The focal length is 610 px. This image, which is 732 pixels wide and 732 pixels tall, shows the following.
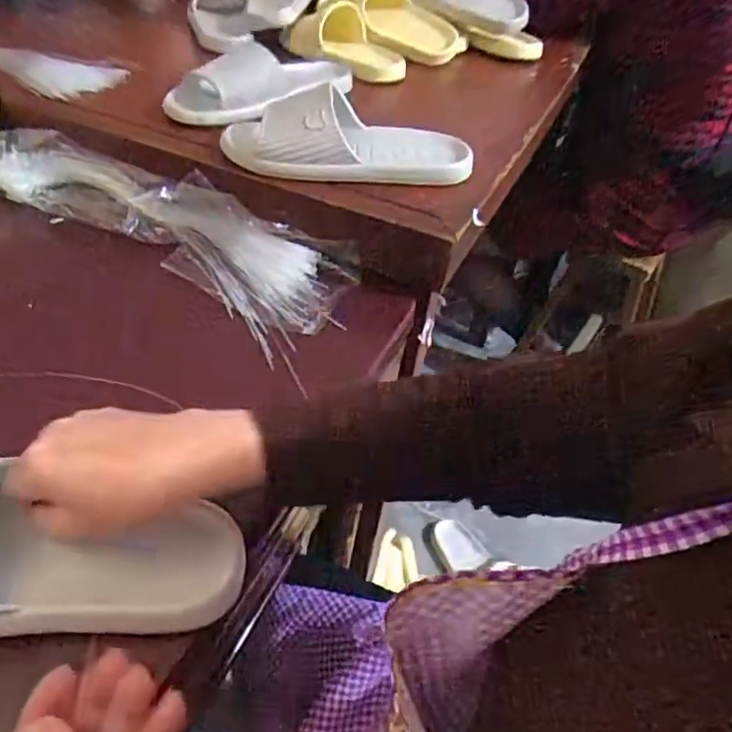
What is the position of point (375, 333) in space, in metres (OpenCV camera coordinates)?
(0.007, -0.032, 0.590)

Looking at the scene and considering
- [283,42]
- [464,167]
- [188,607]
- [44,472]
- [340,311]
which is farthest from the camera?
[283,42]

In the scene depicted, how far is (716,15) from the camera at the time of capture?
3.373 ft

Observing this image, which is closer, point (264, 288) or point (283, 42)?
point (264, 288)

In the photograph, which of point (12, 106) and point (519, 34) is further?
point (519, 34)

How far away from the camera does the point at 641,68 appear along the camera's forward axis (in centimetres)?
101.8

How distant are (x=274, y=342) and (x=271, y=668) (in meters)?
0.33

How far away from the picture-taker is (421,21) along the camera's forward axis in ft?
2.97

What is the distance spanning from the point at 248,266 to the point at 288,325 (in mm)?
93

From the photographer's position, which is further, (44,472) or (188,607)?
(188,607)

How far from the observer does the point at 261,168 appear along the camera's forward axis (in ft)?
2.01

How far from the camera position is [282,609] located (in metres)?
0.65

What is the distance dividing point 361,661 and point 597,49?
0.94 m

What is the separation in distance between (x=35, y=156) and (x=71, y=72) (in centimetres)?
17.4

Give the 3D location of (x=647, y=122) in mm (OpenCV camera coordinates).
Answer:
(481, -422, 1087)

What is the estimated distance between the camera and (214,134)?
2.246 feet

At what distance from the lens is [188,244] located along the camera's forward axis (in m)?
0.63

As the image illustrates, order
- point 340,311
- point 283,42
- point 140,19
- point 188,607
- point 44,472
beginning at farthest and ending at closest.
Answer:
point 140,19, point 283,42, point 340,311, point 188,607, point 44,472

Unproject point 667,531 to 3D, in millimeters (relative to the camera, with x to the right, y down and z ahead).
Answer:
(103, 57, 225)

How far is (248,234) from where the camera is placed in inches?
24.48

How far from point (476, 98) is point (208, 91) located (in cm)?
48.4

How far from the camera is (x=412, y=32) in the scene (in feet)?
2.96

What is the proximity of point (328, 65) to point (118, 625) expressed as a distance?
73.4 centimetres
